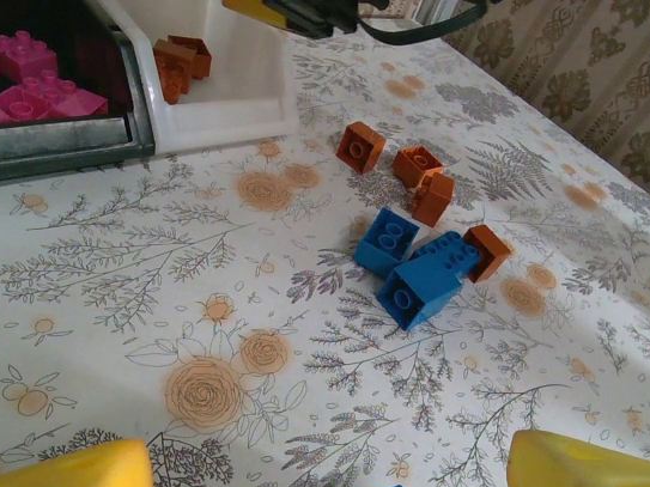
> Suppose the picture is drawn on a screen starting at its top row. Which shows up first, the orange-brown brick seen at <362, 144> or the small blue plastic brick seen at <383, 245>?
the orange-brown brick
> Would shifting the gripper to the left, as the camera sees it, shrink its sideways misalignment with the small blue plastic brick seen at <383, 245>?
no
